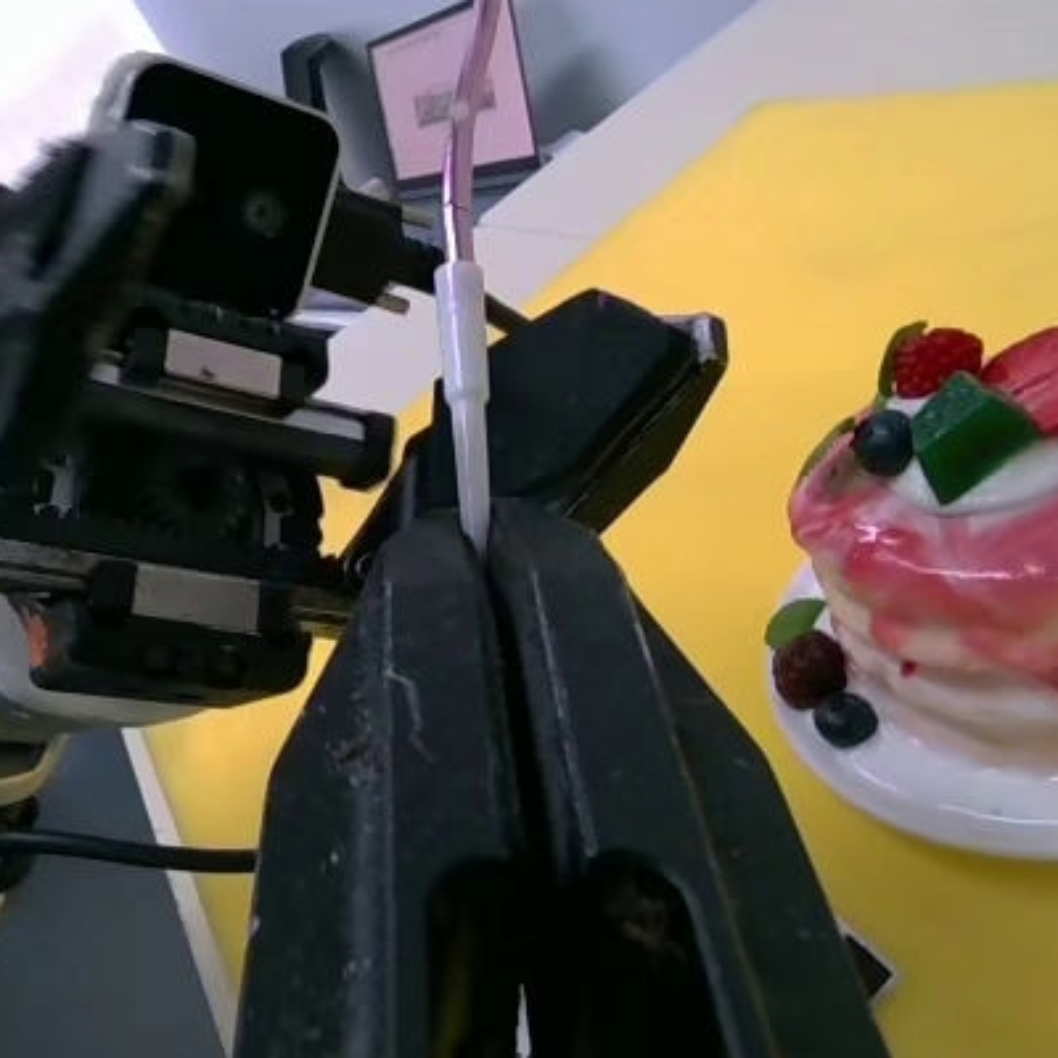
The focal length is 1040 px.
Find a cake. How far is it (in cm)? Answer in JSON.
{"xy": [1014, 527], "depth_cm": 20.2}
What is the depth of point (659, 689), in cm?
6.8
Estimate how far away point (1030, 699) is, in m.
0.213
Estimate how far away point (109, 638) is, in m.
0.150
